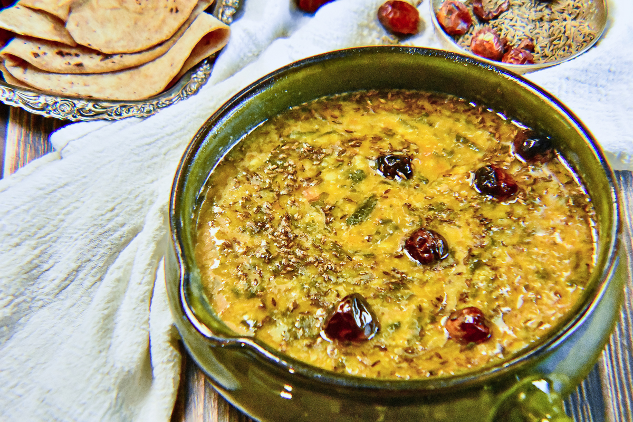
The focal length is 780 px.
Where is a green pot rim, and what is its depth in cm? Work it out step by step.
Location: (395, 384)
Edges: (171, 213), (611, 277)
Apparent span = √((611 - 171)² + (277 - 213)²) = 445 px
Actual span ≈ 19.0 cm
Depth = focal length × actual span / apparent span = 780 × 19.0 / 445 = 33.3 cm
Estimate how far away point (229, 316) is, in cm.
37.3
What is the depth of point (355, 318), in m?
0.357
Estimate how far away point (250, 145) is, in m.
0.442
